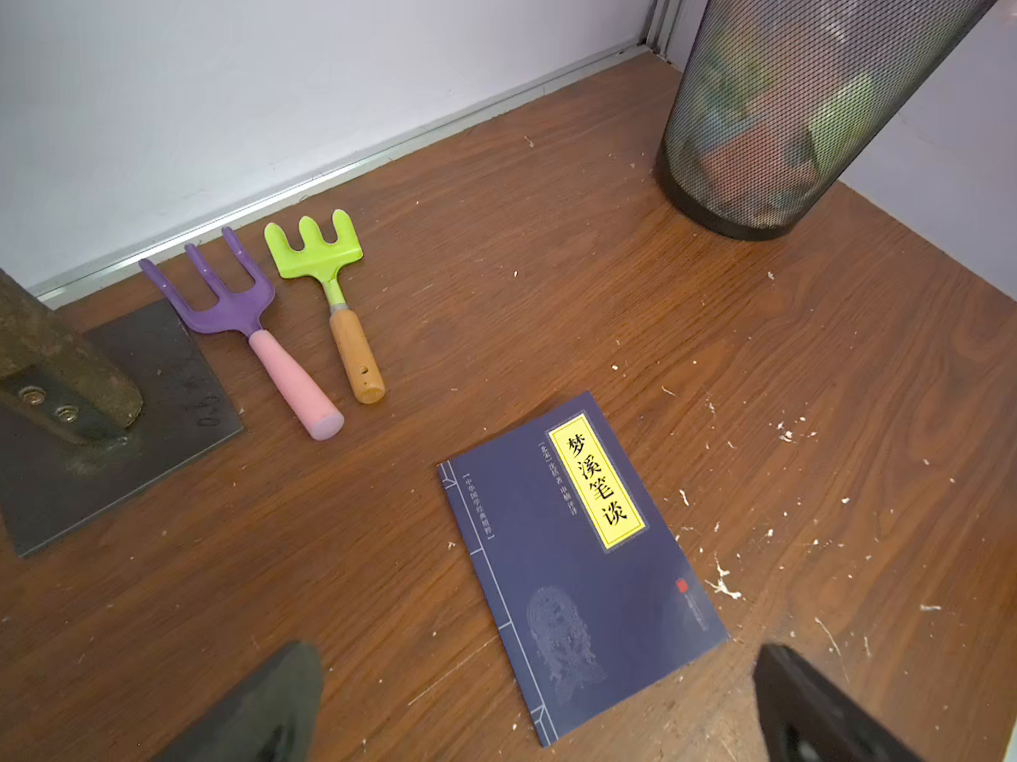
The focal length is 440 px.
What's the minimum gripper opening that fits around the book at column 582, row 569? Report lengths in meters. Just the number. 0.137
Q: distance between the metal plate at column 101, row 419 and the book at column 582, row 569? Report lengths in meters. Just the number. 0.340
Along the viewing direction, how far away is the book at column 582, row 569? Report lengths in meters. Just the number. 0.309
